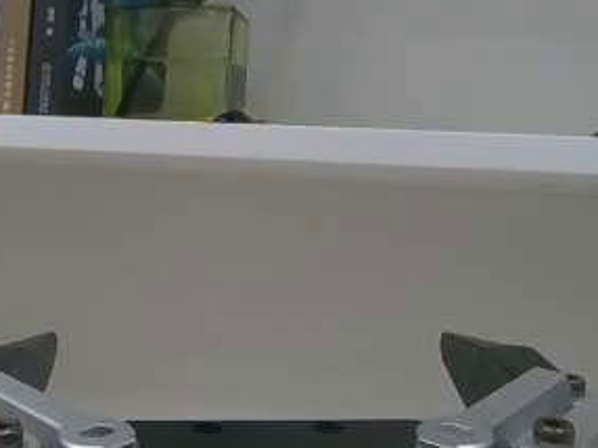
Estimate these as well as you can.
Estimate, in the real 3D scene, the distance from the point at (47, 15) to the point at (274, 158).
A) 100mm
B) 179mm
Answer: B
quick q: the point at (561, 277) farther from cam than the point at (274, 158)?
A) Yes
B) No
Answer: A
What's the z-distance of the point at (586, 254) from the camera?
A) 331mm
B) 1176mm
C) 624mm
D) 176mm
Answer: C
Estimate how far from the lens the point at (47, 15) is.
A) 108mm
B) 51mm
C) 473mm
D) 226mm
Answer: C
